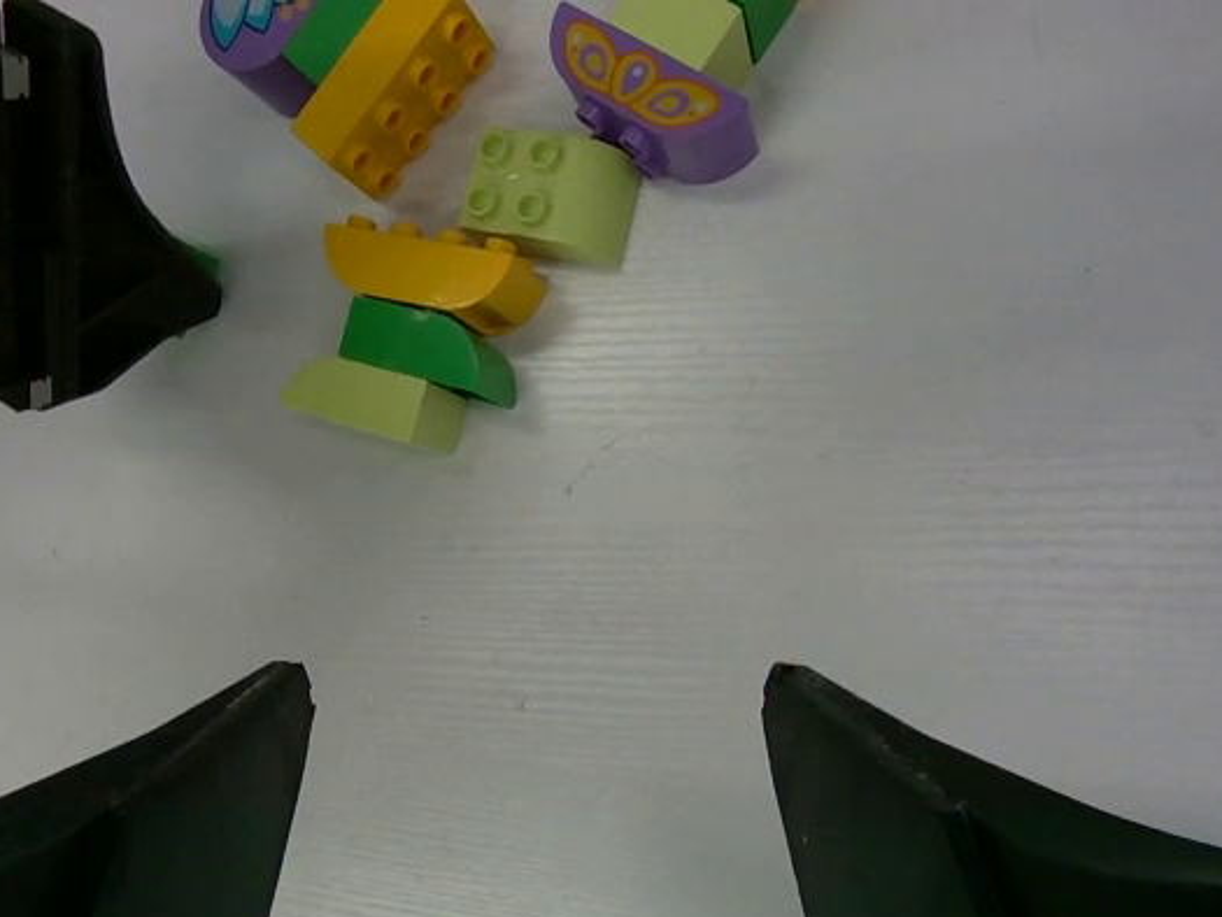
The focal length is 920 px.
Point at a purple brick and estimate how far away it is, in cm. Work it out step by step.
Position in the image: (650, 105)
Opposite edges: (552, 57), (748, 164)
Apparent size = √((748 − 552)² + (164 − 57)²) = 223 px
Physical size ≈ 6.3 cm
Depth = focal length × physical size ÷ apparent size = 920 × 6.3 ÷ 223 = 26.0 cm
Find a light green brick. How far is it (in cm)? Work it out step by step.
Position in the image: (552, 192)
Opposite edges: (473, 176), (634, 213)
Apparent size = √((634 − 473)² + (213 − 176)²) = 165 px
Physical size ≈ 4.9 cm
Depth = focal length × physical size ÷ apparent size = 920 × 4.9 ÷ 165 = 27.3 cm
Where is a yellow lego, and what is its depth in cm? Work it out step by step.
Position in the image: (408, 68)
Opposite edges: (350, 47), (444, 119)
Apparent size = √((444 − 350)² + (119 − 47)²) = 118 px
Physical size ≈ 3.6 cm
Depth = focal length × physical size ÷ apparent size = 920 × 3.6 ÷ 118 = 28.1 cm
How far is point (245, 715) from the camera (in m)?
0.121
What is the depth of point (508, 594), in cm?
28.7
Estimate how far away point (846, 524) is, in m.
0.255
